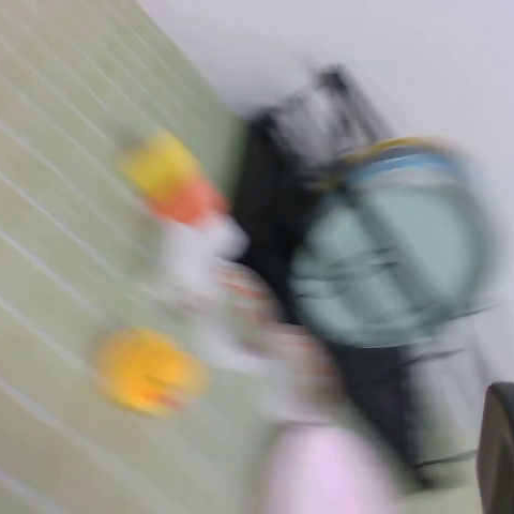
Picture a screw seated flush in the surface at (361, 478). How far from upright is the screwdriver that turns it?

4 deg.

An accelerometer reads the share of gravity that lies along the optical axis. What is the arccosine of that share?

67 deg.

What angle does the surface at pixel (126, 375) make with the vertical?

24 deg.

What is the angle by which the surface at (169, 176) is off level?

85 deg.

